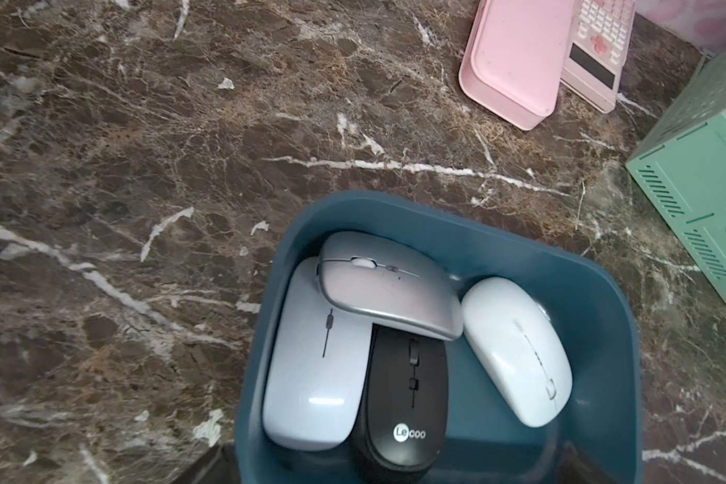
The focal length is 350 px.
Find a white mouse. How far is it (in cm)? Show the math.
Position in the image: (517, 349)
Endpoints: (485, 370), (554, 328)
Size in pixels = √((554 − 485)² + (370 − 328)²) = 81 px
True size ≈ 6.0 cm
Depth = focal length × true size ÷ size in pixels = 350 × 6.0 ÷ 81 = 25.9 cm
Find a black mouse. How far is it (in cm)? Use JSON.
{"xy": [402, 404], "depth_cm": 21.3}
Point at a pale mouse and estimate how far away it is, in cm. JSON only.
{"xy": [311, 365], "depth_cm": 20.3}
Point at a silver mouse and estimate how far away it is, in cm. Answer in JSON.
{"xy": [387, 289], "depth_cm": 21.1}
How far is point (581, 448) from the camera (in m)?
0.257
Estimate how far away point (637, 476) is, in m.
0.219
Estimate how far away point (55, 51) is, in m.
0.218
